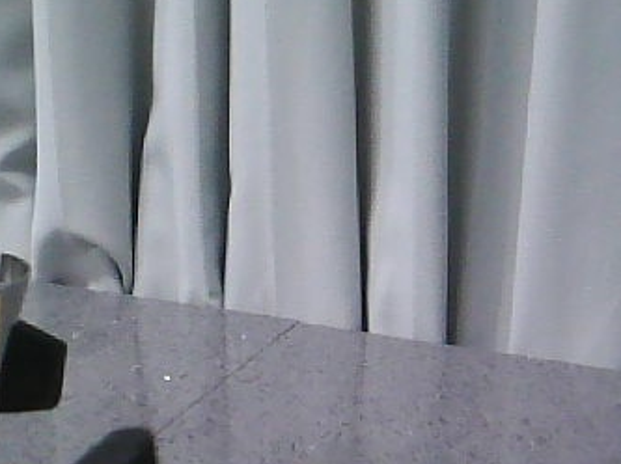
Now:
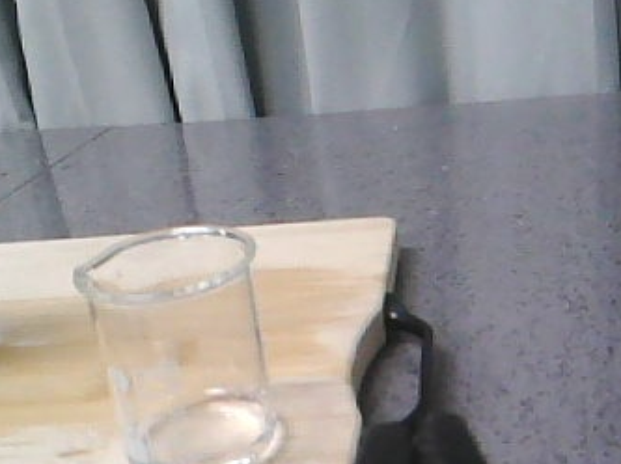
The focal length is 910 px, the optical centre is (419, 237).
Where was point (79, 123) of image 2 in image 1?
[265, 311]
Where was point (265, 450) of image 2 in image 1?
out of view
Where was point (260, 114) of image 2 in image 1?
[450, 340]
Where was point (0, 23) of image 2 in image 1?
[212, 199]
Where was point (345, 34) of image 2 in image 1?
[562, 280]
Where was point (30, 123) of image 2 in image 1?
[218, 301]
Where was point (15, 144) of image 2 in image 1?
[199, 326]
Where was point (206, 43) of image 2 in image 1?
[411, 260]
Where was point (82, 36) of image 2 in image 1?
[289, 229]
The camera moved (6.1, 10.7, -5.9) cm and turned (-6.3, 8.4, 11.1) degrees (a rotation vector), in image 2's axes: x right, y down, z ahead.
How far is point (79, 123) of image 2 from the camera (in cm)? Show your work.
In image 1: (265, 311)
Lens distortion: small
Without the rotation = (265, 311) rotated by (6.3, -8.4, -11.1) degrees = (133, 254)
Disparity in y = 254 - 123 = 131 px
Pixels from centre = 254 - 237 = 17 px
Depth = (focal length * move down - pixels from centre * move ahead) / disparity = (910 * 10.7 - 17 * (-5.9)) / 131 = (9737 - (-100.3)) / 131 = 9837.3 / 131 = 75.1 cm
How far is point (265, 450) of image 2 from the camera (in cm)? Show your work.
In image 1: out of view, so can't triangulate
Depth by eye ~ 26.0 cm
